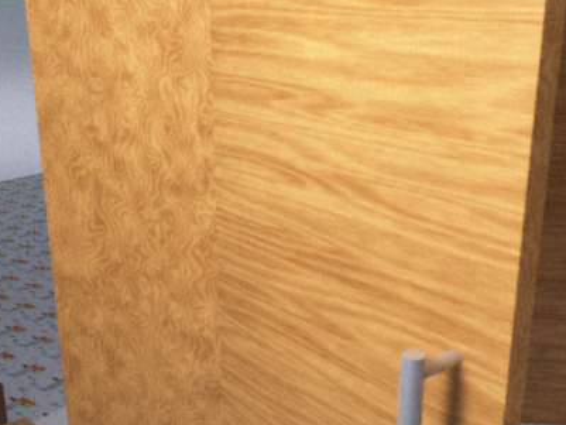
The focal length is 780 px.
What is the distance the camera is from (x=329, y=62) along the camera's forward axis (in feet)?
1.322

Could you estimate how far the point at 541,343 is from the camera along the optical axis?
0.958m

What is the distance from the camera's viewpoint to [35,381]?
2767 millimetres

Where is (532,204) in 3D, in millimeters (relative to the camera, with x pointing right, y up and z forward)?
(104, 3, 326)

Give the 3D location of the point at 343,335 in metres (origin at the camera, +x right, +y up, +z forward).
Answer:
(0.034, -0.068, 0.429)

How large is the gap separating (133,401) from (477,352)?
34.7 centimetres

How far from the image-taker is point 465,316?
0.357 metres

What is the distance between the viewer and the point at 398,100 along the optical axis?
1.211 feet

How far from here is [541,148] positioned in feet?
1.053

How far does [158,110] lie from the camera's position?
533mm

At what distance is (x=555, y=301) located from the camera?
94.2 centimetres

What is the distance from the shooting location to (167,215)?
55.1 centimetres

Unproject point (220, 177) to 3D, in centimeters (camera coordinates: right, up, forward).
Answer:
(-4.0, 2.2, 50.2)
